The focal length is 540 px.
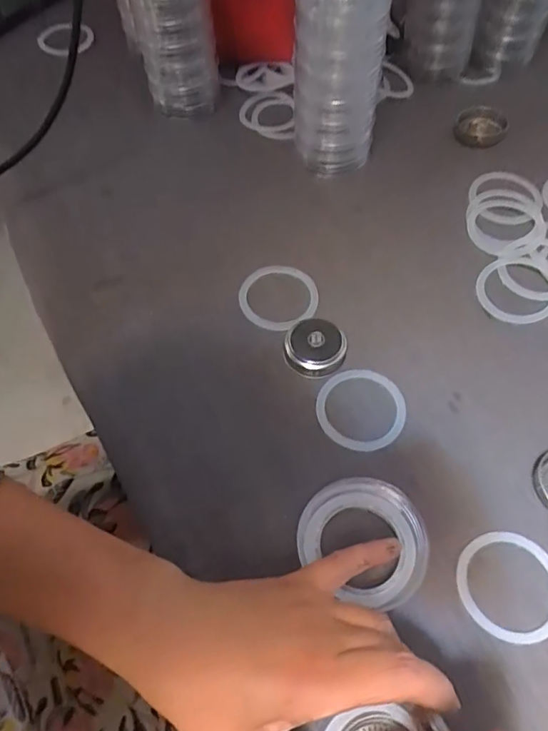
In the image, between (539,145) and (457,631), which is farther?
(539,145)

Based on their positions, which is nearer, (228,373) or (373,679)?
(373,679)

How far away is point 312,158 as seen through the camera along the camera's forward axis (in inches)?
18.59

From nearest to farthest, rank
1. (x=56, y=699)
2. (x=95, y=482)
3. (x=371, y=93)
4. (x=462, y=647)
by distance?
(x=462, y=647), (x=56, y=699), (x=371, y=93), (x=95, y=482)

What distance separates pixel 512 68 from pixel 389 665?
0.578 metres

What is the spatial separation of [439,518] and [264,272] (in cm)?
21.6

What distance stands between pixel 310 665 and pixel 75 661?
0.260m

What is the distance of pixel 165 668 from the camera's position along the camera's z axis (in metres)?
0.226

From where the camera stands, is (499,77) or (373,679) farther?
(499,77)

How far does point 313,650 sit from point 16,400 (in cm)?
124.3

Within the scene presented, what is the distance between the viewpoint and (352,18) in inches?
14.88

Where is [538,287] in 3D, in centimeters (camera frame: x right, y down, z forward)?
(19.9, -5.9, 40.5)

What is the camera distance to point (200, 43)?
1.613 feet

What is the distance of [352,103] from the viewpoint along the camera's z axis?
43.0 centimetres

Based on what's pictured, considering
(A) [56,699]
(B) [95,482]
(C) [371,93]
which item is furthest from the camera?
(B) [95,482]

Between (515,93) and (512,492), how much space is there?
39.9 cm

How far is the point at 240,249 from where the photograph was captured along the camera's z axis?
0.423 metres

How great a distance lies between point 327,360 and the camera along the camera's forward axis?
14.60 inches

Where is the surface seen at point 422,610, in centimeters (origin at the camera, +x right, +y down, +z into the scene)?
(8.1, 13.5, 29.7)

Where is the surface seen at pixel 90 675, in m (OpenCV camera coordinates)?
(-0.138, 0.232, 0.404)

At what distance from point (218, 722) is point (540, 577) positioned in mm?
196

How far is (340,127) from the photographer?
44.8cm

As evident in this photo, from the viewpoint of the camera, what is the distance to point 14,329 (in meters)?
1.300
